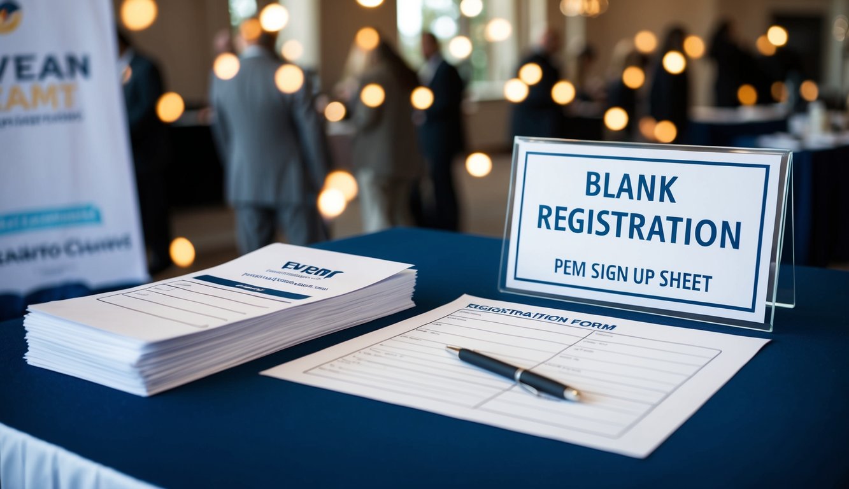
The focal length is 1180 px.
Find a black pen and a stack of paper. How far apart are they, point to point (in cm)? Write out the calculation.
Black pen: pixel (516, 374), depth ≈ 79.7 cm
Stack of paper: pixel (214, 318), depth ≈ 84.7 cm
Difference in the image plane ≈ 21.6 cm
Depth difference = 84.7 − 79.7 = 5.0 cm
Straight-line distance = √(difference in the image plane² + depth difference²) = √(21.6² + 5.0²) = 22.2 cm
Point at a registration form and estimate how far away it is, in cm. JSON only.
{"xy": [541, 343], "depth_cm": 87.2}
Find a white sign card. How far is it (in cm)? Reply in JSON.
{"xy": [647, 226], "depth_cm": 96.7}
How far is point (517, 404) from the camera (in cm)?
77.2
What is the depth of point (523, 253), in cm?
101.7
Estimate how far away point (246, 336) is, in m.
0.853
